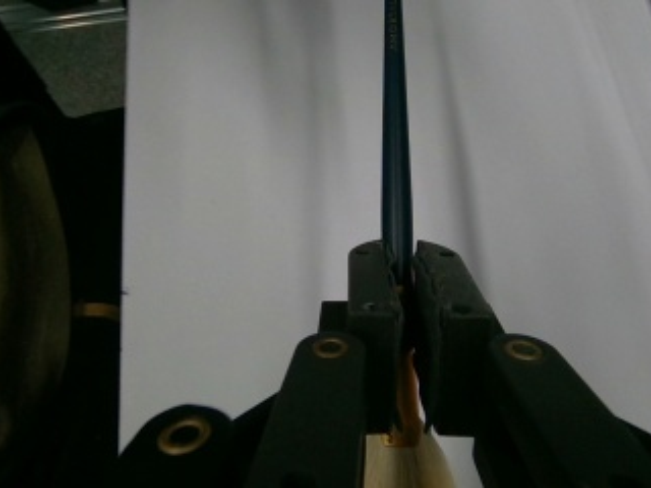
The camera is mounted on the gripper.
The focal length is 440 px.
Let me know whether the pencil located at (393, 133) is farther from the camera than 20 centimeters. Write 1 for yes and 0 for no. 0
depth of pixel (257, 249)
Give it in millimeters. About 211 millimeters
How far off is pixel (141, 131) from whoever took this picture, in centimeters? About 24 centimeters
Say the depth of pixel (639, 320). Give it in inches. About 7 inches
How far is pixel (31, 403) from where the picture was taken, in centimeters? About 29 centimeters
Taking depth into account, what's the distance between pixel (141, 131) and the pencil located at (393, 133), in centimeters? About 17 centimeters
